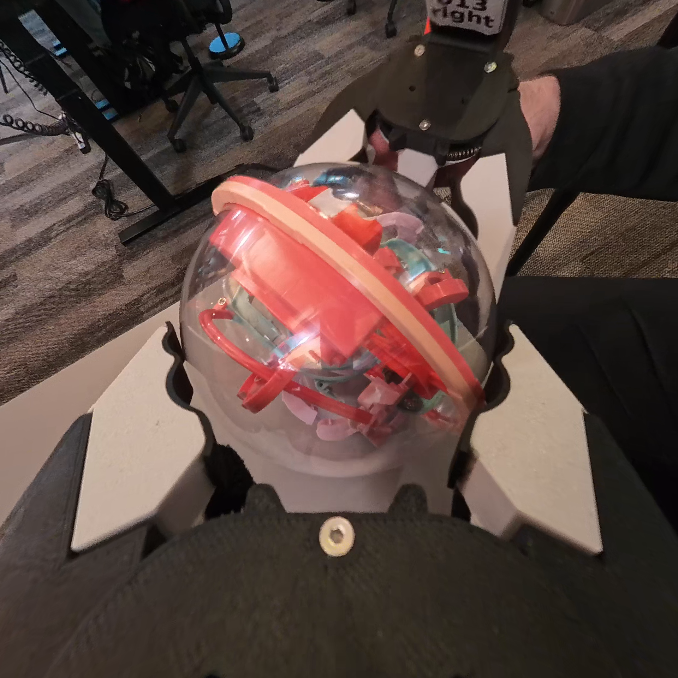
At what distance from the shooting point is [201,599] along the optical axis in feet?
0.14

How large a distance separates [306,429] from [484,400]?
6.6 cm

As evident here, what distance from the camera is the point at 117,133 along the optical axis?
3.454 feet

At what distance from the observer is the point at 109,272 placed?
1321 mm

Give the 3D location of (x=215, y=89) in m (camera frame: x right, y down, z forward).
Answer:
(-0.621, -1.249, 1.426)

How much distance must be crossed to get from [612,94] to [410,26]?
2.13m

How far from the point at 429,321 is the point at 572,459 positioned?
0.153 ft

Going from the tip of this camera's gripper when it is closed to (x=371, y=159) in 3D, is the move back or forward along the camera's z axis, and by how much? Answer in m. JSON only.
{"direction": "forward", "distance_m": 0.045}

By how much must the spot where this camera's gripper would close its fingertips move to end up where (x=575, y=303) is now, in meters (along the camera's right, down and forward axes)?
(0.305, -0.030, 0.215)

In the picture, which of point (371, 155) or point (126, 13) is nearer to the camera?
point (371, 155)

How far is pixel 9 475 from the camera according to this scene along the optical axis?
273mm

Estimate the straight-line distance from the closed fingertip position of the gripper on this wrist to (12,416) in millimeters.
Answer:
380

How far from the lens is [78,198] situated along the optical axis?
5.097 ft

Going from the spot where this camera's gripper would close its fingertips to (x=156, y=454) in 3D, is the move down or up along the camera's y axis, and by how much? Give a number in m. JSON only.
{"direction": "down", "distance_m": 0.043}

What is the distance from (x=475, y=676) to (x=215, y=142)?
1.98m

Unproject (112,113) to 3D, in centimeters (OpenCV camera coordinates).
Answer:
(-141.6, -141.1, 178.1)

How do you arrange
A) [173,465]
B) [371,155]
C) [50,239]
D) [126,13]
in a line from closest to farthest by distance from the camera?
[173,465] → [371,155] → [126,13] → [50,239]

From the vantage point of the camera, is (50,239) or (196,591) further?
(50,239)

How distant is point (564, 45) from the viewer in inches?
53.65

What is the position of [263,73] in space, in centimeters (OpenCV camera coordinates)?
(-40.4, -141.8, 152.3)

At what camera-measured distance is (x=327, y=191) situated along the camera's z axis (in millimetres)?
107

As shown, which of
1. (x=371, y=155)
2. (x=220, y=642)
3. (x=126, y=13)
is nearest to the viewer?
(x=220, y=642)

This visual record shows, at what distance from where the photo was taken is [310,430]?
0.361 feet

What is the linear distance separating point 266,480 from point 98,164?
223.6 cm

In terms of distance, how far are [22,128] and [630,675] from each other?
6.462ft

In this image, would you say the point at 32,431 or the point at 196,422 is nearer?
the point at 196,422

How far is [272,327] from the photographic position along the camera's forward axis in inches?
3.82
